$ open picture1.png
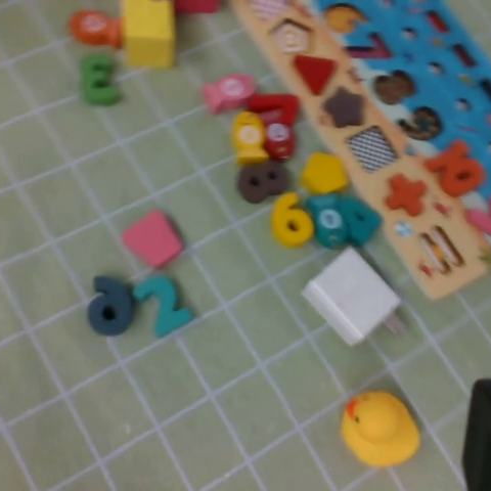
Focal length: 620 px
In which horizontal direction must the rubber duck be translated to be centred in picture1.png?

Left

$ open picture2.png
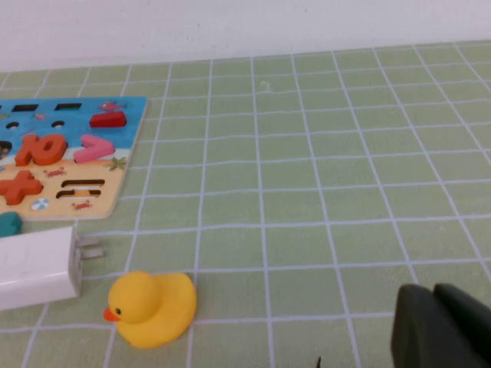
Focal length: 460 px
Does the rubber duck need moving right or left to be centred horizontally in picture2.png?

Right

